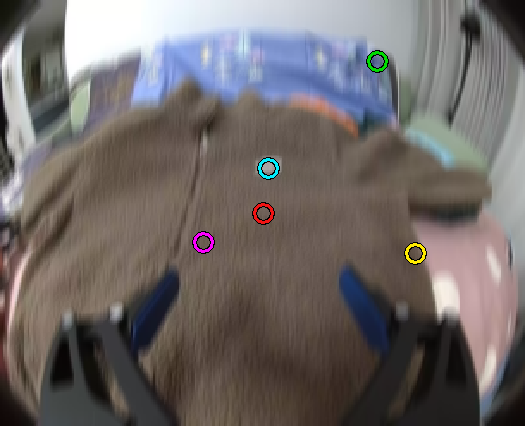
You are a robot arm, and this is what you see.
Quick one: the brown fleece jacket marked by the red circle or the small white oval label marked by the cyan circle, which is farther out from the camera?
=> The small white oval label
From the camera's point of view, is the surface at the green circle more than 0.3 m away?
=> Yep
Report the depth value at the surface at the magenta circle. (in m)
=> 0.215 m
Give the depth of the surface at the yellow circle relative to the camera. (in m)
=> 0.170 m
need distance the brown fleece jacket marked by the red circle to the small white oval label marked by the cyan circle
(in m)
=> 0.094 m
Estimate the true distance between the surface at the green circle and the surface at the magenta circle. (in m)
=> 1.303 m
